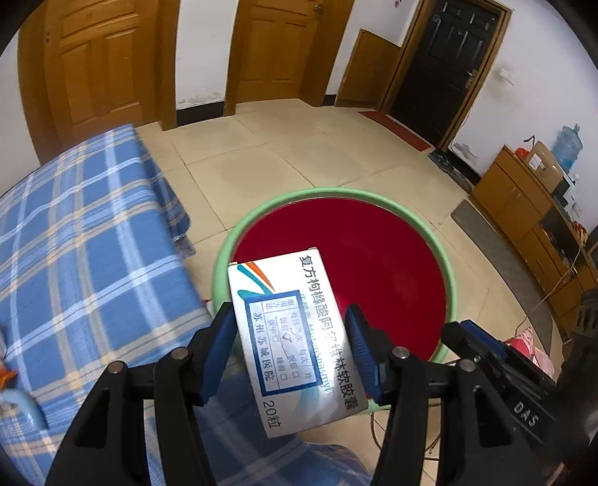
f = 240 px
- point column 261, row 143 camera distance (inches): 50.9
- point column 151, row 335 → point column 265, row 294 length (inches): 3.3
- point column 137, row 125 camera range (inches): 46.8
